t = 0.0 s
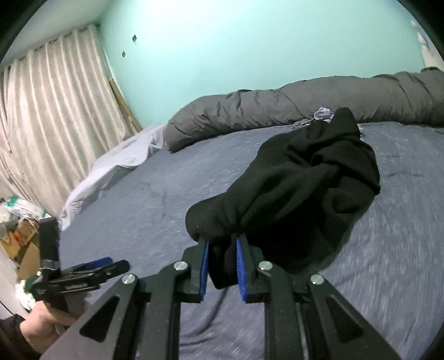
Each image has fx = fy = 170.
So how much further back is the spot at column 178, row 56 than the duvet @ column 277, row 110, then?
320 mm
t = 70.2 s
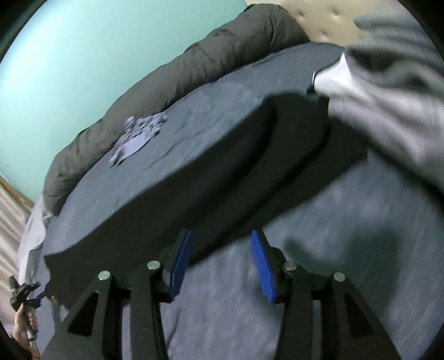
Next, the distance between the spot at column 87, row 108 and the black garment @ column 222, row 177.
1120 mm
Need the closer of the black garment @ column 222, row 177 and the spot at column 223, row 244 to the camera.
the spot at column 223, row 244
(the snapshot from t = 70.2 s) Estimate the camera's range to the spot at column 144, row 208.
253 mm
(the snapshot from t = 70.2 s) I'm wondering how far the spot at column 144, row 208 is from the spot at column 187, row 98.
474 mm
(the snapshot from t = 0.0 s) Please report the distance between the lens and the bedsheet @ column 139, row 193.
663 mm
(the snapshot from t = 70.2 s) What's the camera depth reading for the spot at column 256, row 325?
119 mm
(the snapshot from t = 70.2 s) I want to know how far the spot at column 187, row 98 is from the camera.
552 mm
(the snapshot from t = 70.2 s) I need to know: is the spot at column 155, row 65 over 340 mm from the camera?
yes
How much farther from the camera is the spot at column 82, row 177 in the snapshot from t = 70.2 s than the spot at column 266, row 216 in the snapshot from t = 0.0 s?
587 mm
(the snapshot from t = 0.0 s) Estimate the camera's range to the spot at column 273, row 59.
729 mm
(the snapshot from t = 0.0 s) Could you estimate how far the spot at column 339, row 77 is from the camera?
526 mm
